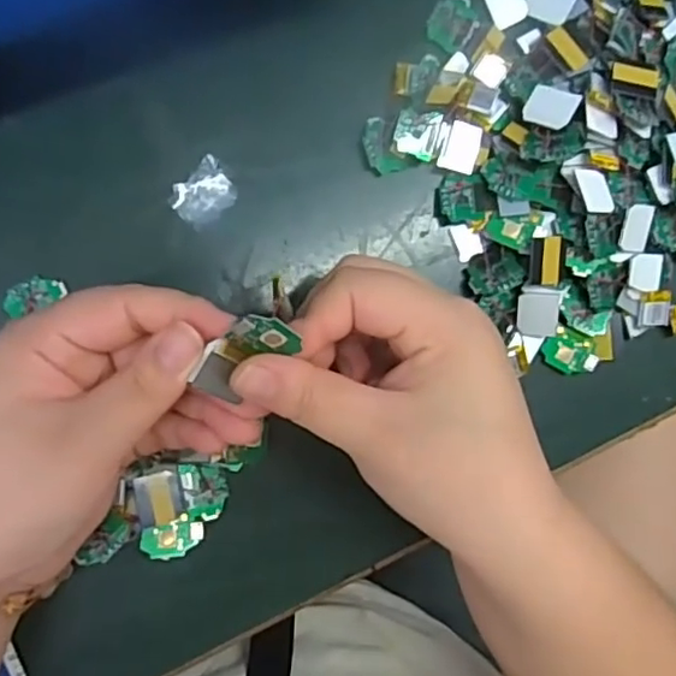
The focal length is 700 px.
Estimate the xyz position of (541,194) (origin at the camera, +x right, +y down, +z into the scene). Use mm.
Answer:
(92, -65, 319)

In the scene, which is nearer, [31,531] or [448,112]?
[31,531]

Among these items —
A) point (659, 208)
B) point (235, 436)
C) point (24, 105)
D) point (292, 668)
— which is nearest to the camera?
point (235, 436)

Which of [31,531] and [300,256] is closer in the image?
[31,531]

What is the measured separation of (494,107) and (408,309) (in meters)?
0.14

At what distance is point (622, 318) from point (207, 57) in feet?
0.74

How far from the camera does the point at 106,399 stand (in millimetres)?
226

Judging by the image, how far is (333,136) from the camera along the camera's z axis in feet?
1.05

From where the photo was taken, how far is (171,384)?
23.0 centimetres

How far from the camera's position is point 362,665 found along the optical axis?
0.37m

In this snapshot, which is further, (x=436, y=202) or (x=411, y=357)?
(x=436, y=202)

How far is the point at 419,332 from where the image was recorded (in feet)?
0.77

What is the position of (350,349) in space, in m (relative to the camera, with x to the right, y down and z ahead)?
(0.005, 0.004, 0.272)

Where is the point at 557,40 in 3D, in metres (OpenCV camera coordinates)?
(0.100, -0.136, 0.320)

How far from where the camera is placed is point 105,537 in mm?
291

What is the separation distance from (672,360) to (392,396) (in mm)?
187

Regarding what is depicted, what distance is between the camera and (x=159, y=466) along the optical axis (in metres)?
0.29

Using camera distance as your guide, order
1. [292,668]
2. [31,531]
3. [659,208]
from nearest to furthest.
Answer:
[31,531] < [659,208] < [292,668]

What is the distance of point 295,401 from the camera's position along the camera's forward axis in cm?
23.3

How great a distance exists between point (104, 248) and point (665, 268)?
26.2 centimetres

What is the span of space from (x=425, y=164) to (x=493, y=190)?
3.4 centimetres

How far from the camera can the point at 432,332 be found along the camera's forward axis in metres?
0.23

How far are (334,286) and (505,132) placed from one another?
14.2cm
